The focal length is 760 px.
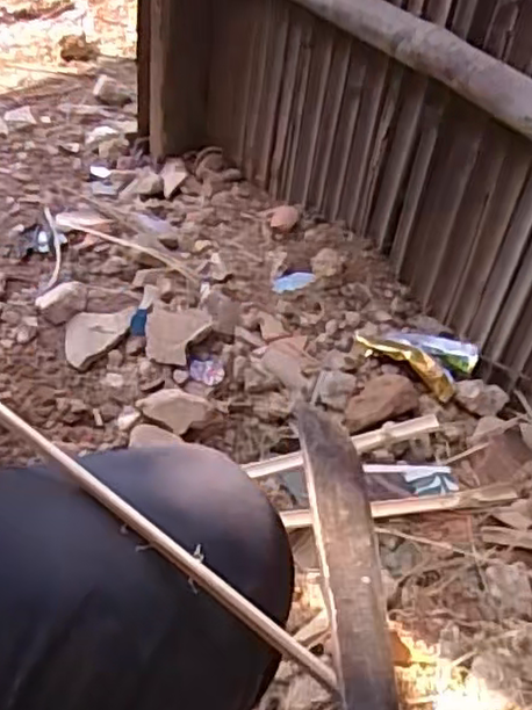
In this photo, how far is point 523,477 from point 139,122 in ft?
3.383

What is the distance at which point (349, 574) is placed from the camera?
360 mm

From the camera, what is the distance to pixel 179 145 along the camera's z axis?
4.881 feet

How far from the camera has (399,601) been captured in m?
0.824

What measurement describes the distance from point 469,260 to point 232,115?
571mm

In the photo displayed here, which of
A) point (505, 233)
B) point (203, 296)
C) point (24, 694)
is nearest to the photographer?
point (24, 694)

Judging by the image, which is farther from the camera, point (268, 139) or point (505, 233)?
point (268, 139)

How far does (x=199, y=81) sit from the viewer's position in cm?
138.7

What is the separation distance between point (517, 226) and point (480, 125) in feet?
0.453

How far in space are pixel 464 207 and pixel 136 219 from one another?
546mm

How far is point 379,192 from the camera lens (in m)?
1.159

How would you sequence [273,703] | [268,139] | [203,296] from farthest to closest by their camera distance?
[268,139], [203,296], [273,703]

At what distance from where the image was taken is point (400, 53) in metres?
0.938

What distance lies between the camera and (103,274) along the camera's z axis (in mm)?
1198

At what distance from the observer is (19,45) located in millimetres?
1807

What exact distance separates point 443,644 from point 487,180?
0.579 meters

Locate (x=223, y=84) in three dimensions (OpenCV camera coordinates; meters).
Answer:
(-0.076, -0.490, 1.361)

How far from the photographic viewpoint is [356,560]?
14.43 inches

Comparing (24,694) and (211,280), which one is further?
(211,280)

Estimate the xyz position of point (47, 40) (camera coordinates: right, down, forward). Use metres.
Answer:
(-0.527, -0.760, 1.815)

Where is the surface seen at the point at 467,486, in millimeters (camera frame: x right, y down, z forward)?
(246, 161, 926)

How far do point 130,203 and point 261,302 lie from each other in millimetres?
364

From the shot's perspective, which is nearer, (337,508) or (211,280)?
(337,508)
